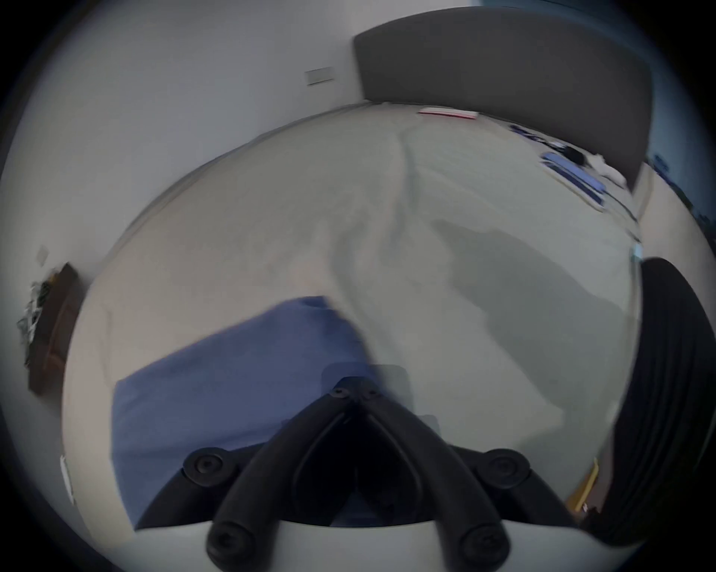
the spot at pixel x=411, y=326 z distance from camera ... 15 cm
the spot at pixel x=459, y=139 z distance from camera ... 36 cm
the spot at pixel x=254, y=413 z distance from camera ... 12 cm
